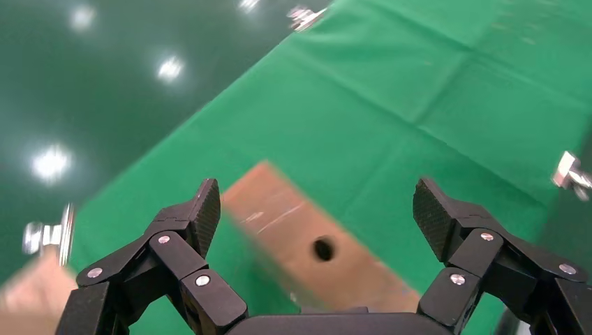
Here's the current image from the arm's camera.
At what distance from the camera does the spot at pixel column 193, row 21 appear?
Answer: 69.3 cm
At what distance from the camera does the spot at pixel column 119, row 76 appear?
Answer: 61.3 cm
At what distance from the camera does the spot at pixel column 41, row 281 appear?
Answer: 45.0 cm
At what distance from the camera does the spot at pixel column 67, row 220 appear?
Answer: 49.0 cm
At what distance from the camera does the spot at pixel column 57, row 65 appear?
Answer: 61.0 cm
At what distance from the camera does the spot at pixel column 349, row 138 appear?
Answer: 58.7 cm
